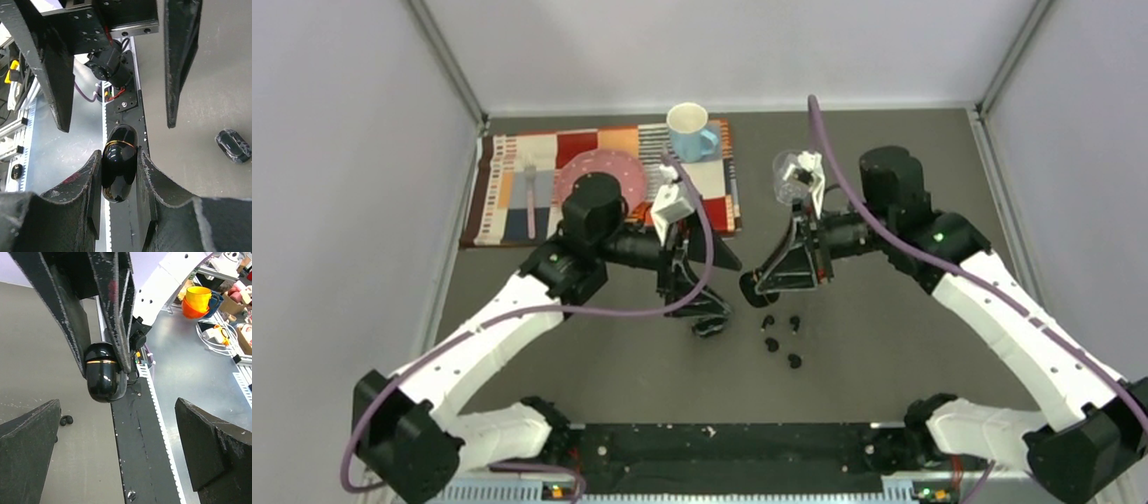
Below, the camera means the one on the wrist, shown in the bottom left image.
* **the case seen at (102,372) actual length:** 1.7 inches
* **gripper opening for the case seen at (102,372):** 1.0 inches
* **the case seen at (102,372) distance from lens:** 5.5 inches
